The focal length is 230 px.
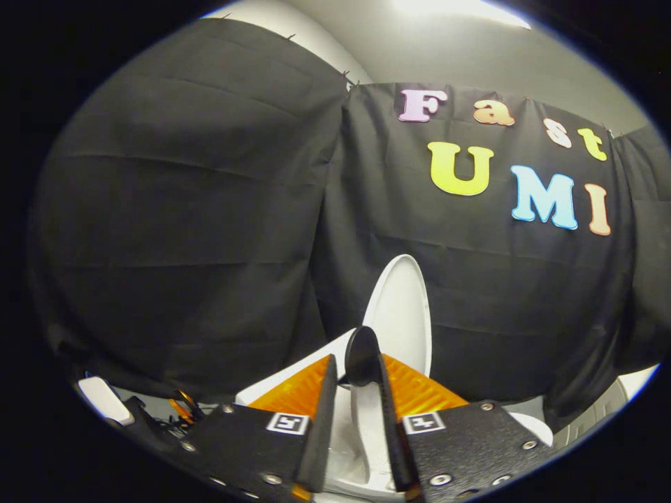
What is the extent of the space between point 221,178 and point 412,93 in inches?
47.53

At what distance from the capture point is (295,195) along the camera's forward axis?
0.954 metres

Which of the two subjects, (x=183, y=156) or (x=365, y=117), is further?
(x=365, y=117)

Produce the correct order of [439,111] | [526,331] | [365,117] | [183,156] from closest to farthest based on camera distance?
[183,156] < [526,331] < [439,111] < [365,117]

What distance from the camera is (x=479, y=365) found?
0.734 m

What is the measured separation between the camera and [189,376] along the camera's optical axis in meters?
0.567

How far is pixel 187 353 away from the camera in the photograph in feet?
1.905

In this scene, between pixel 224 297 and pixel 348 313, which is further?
pixel 348 313

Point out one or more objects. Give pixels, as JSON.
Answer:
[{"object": "white toilet lid", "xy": [402, 314]}, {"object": "pale wall strip", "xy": [635, 383]}]

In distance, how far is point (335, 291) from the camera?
3.353 ft

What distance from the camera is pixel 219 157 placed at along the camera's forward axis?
653mm

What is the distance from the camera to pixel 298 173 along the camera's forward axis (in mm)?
957

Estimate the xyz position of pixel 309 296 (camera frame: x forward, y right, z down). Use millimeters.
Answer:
(1039, -124, 238)

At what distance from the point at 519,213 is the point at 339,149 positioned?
0.954m

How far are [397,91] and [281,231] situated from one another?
120.9cm

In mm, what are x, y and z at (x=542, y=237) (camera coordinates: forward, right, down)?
(676, 864, -84)

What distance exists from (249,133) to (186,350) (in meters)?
0.904

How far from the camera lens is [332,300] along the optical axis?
3.369ft
